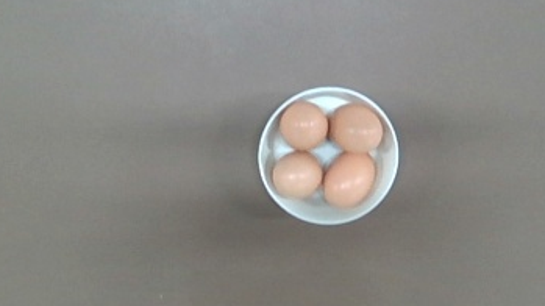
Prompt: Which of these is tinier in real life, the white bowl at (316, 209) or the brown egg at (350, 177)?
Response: The brown egg

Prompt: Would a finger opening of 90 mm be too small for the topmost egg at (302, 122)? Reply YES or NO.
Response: NO

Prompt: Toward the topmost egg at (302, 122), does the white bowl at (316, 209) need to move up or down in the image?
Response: Up

